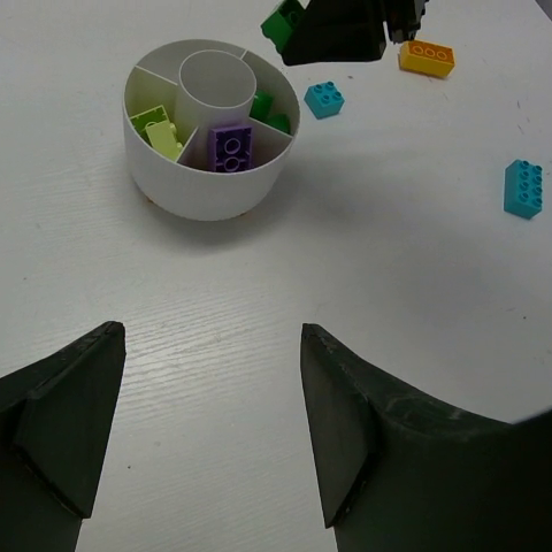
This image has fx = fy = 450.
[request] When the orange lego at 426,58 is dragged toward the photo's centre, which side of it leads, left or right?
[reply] Left.
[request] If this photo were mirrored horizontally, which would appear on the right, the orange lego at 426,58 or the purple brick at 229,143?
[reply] The purple brick.
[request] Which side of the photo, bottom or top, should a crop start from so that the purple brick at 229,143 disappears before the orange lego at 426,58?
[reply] Bottom.
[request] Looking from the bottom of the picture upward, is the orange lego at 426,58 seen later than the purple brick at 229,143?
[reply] Yes.
